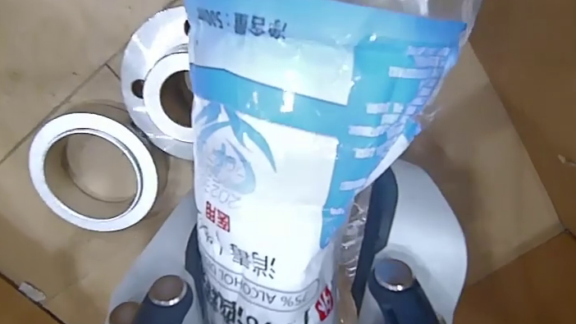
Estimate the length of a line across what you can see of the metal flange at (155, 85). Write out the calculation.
Physical span ≈ 4.8 cm
Edge pixels: (152, 16), (158, 146)
Apparent span = √((158 - 152)² + (146 - 16)²) = 130 px
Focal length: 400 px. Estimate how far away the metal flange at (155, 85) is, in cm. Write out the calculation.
Distance = focal length × physical span / apparent span = 400 × 4.8 / 130 = 14.8 cm
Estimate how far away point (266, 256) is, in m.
0.083
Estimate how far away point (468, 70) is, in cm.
15.3
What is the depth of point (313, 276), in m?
0.087
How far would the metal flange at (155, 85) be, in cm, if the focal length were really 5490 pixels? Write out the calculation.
Distance = focal length × physical span / apparent span = 5490 × 4.8 / 130 = 202.7 cm
